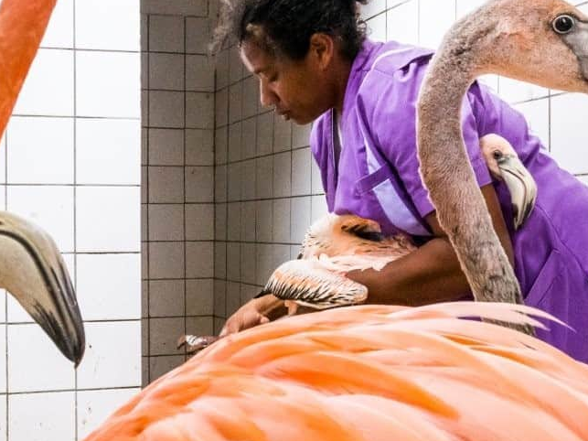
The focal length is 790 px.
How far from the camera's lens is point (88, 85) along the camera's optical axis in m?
2.08

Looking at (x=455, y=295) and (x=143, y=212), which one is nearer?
(x=455, y=295)

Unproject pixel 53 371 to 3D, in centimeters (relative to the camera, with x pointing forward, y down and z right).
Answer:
(204, 40, -63)

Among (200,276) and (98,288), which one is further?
(200,276)

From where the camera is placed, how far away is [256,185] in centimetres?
365

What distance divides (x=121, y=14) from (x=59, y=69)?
23cm

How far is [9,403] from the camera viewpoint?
6.56ft

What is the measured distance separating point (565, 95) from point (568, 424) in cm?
119

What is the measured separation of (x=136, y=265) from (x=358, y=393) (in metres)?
1.49

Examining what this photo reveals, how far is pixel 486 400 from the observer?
710 millimetres

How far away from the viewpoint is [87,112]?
2.08m

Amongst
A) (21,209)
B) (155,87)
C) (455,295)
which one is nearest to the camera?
(455,295)

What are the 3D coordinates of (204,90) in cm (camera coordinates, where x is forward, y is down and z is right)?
(425, -70, -48)

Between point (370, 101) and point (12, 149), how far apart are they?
1.03 metres

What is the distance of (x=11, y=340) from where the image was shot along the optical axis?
1995 mm

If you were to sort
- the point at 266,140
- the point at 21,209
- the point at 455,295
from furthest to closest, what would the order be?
1. the point at 266,140
2. the point at 21,209
3. the point at 455,295

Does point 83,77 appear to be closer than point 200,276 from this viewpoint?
Yes

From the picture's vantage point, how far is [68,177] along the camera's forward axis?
2055mm

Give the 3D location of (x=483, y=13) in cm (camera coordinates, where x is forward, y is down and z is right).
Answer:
(113, -29, 26)

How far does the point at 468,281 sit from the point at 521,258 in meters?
0.25

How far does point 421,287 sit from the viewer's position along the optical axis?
51.2 inches

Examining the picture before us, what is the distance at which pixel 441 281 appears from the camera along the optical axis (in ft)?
4.29

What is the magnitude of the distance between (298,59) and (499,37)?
602mm
